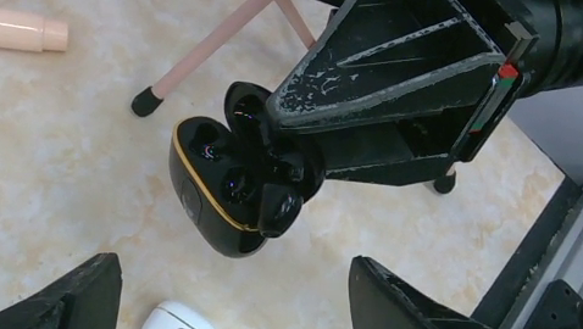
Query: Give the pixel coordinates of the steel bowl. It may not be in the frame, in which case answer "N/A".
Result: N/A
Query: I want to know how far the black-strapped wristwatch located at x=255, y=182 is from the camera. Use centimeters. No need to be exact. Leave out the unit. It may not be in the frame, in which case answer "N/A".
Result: N/A
